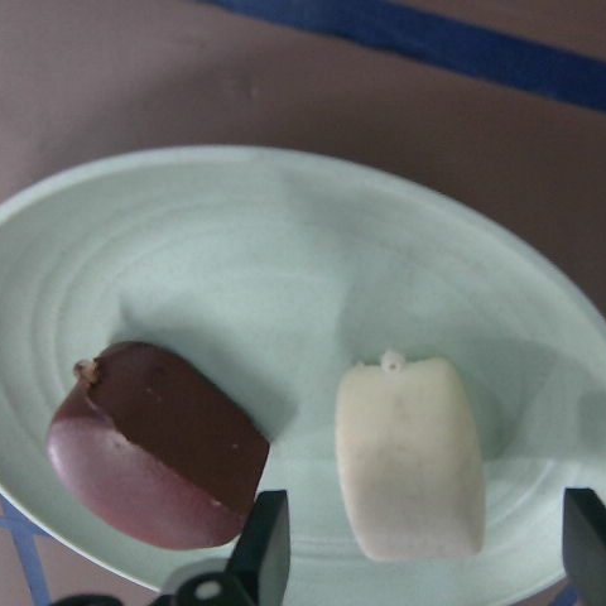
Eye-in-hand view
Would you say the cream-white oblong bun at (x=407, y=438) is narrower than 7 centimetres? Yes.
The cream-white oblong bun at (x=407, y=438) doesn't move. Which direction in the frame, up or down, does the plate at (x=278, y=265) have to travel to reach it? Down.
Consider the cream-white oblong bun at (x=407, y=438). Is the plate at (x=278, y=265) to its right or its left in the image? Left.
